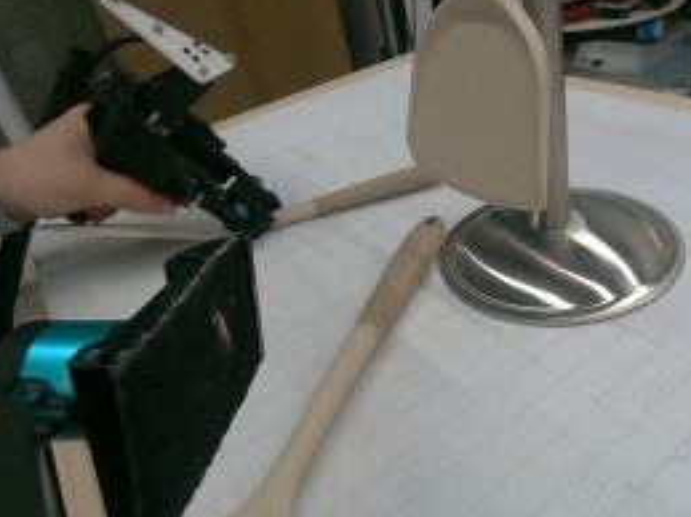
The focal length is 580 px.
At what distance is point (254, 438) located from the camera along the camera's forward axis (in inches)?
11.28

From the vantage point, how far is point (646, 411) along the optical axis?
237mm

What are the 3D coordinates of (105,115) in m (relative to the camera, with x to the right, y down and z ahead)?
(-0.153, -0.093, 0.397)

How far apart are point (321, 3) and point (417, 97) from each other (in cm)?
188.2

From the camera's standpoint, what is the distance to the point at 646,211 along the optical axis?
1.144 ft

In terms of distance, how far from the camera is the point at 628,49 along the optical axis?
8.334ft

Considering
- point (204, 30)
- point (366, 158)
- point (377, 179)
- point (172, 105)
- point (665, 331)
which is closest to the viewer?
point (665, 331)

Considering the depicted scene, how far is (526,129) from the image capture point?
248mm

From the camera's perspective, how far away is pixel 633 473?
21.6cm

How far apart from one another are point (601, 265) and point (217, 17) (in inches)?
72.53

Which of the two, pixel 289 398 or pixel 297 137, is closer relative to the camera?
pixel 289 398

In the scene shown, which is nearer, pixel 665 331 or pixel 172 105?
pixel 665 331

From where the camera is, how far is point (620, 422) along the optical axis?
236mm

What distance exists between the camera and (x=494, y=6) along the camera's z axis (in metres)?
0.242

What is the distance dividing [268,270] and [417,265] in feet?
0.378

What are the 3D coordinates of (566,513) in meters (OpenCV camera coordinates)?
(0.084, 0.097, 0.212)

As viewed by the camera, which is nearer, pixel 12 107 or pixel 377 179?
pixel 377 179

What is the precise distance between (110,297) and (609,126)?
41.7 cm

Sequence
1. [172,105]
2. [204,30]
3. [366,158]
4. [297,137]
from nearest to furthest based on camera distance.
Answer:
[172,105]
[366,158]
[297,137]
[204,30]

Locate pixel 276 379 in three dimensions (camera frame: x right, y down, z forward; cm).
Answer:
(-3.5, 6.4, 31.7)

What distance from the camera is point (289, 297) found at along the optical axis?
14.89 inches

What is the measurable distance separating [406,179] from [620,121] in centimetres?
20.3

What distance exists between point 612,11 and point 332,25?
1.467 meters
